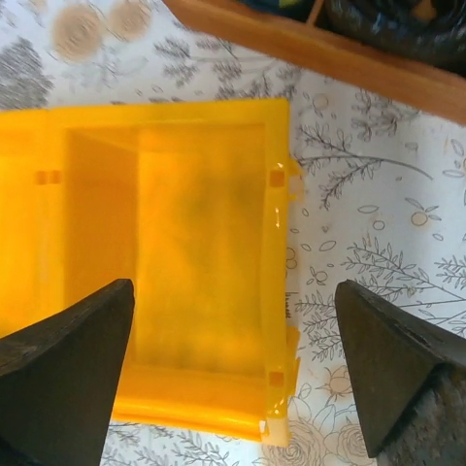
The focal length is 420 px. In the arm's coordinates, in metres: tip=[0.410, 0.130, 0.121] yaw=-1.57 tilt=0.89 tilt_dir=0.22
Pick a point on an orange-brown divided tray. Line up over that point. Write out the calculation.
Orange-brown divided tray: pixel (422, 97)
Spot straight below the gripper: (259, 276)
Gap right in the image ≈ 0.077 m
Gap up in the image ≈ 0.090 m
Image right, in the arm's axes = (cos(yaw), sin(yaw)) = (cos(-1.57), sin(-1.57)) = (0.001, -1.000)
Image up, in the arm's axes = (-sin(yaw), cos(yaw)) = (1.000, 0.001)
Move = gap right × image right + gap up × image up = 0.077 × (0.001, -1.000) + 0.090 × (1.000, 0.001) = (0.090, -0.077) m
Target = tip + move = (0.410, 0.130) + (0.090, -0.077) = (0.500, 0.053) m
Length of the move = √(0.090² + (-0.077)²) = 0.118 m
Already lined up (within 0.02 m)? 0.118 ≥ 0.02, so no
